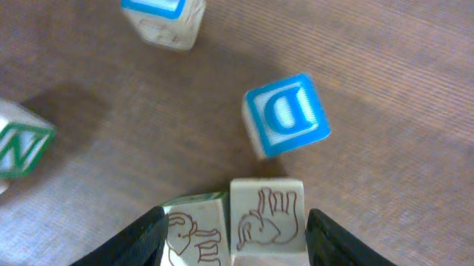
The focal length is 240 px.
Cutting the print down the middle and keeping only the left piece, would you still have most of the green-lettered block near (27, 131)?
[1] no
[2] yes
Answer: 2
Is it accurate to tell a viewer of this photo that the green-lettered block near (27, 131) sits on the right side of the blue-faced block near (286, 124)?
[1] no
[2] yes
Answer: 1
